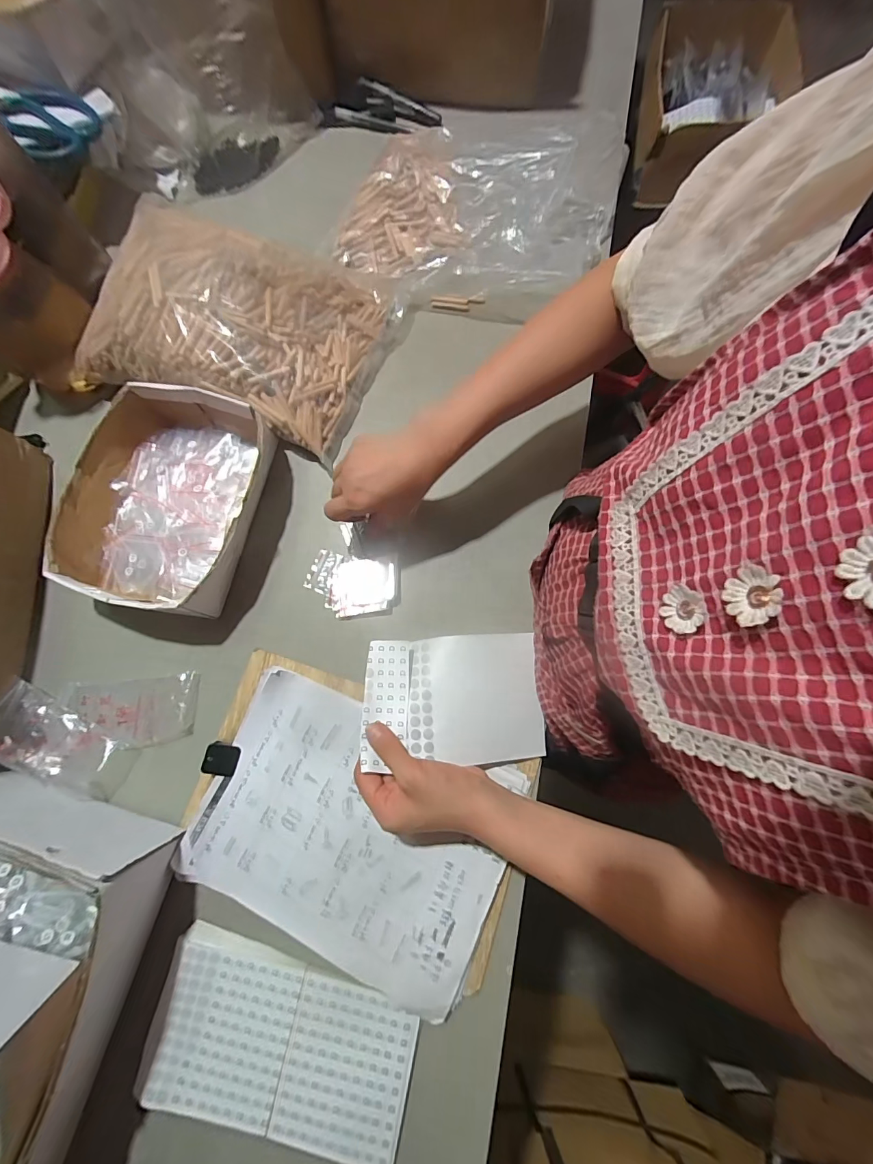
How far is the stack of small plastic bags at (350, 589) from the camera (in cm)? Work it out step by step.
Edges: (303, 584), (398, 583)
Physical size ≈ 10.9 cm
Apparent size = √((398 - 303)² + (584 - 583)²) = 95 px
Focal length ≈ 410 px
Depth = focal length × physical size / apparent size = 410 × 10.9 / 95 = 47.0 cm
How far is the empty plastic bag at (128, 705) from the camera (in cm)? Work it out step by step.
Edges: (58, 697), (200, 681)
Physical size ≈ 15.1 cm
Apparent size = √((200 - 58)² + (697 - 681)²) = 143 px
Depth = focal length × physical size / apparent size = 410 × 15.1 / 143 = 43.3 cm
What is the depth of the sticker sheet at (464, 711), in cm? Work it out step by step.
Edges: (361, 719), (544, 719)
Physical size ≈ 18.2 cm
Apparent size = 544 - 361 = 183 px
Depth = focal length × physical size / apparent size = 410 × 18.2 / 183 = 40.8 cm
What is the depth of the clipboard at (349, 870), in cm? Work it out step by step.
Edges: (198, 785), (486, 959)
Physical size ≈ 32.9 cm
Apparent size = √((486 - 198)² + (959 - 785)²) = 336 px
Depth = focal length × physical size / apparent size = 410 × 32.9 / 336 = 40.1 cm
